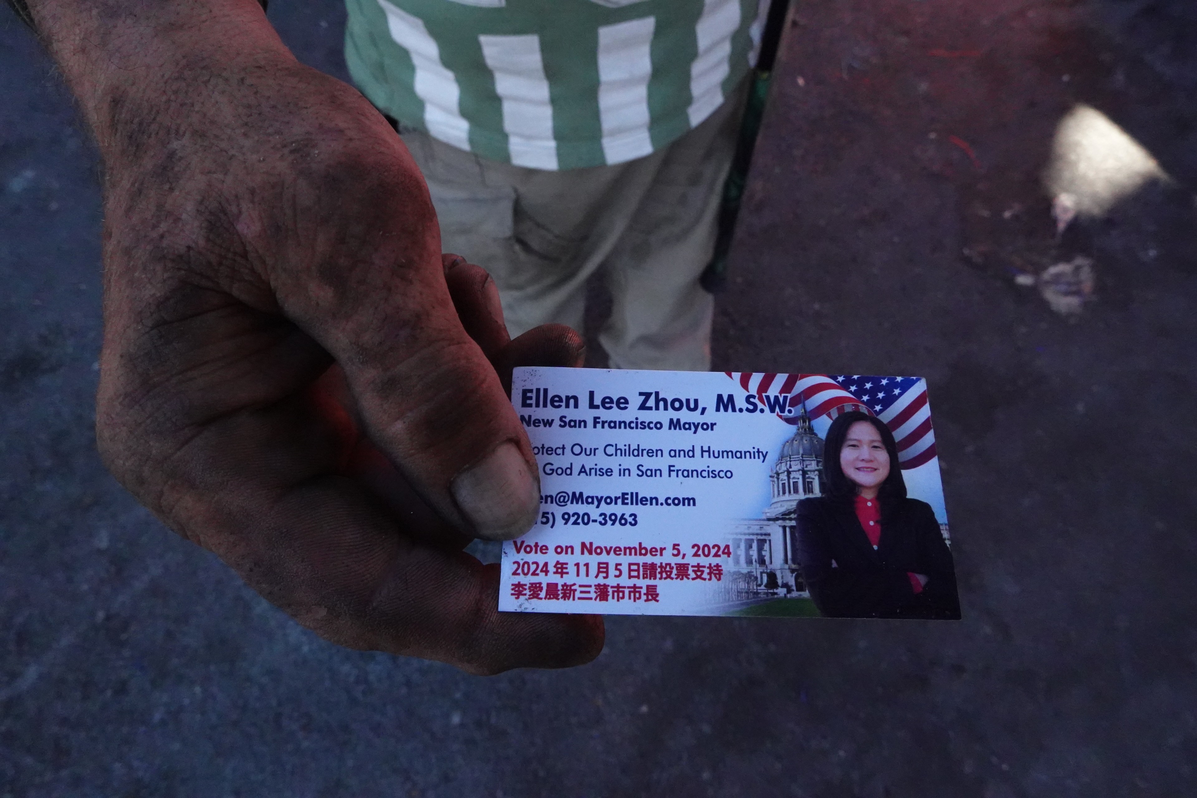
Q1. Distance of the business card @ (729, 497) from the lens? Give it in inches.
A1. The business card @ (729, 497) sits about 7.1 inches away.

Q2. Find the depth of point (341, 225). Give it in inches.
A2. 6.1 inches, roughly.

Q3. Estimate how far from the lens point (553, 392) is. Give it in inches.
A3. Looks like 7.3 inches.

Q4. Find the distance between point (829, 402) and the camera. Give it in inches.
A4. Roughly 7.4 inches from the viewpoint.

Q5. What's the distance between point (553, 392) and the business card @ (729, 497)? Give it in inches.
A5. 1.6 inches or so.

